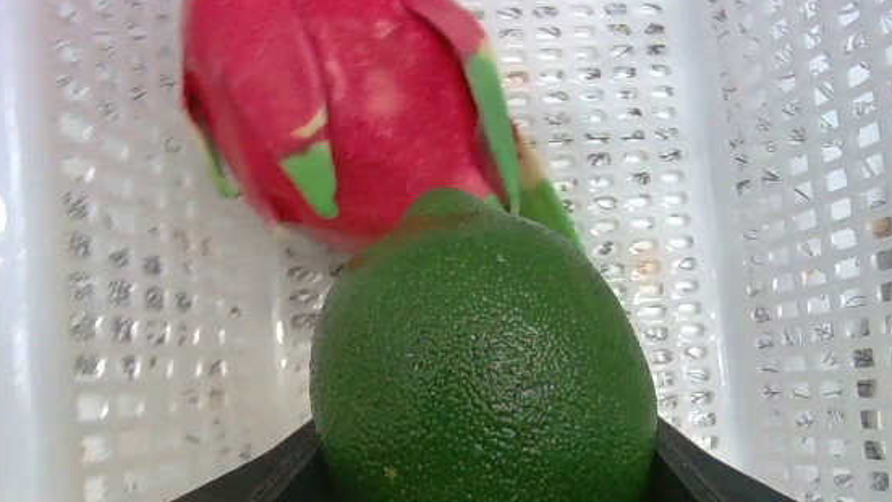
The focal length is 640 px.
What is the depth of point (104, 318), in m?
0.169
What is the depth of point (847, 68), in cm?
21.4
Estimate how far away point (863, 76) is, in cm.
20.8
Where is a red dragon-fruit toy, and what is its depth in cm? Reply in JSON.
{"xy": [344, 81], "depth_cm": 16.5}
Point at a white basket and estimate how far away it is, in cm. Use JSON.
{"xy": [785, 235], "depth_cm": 24.8}
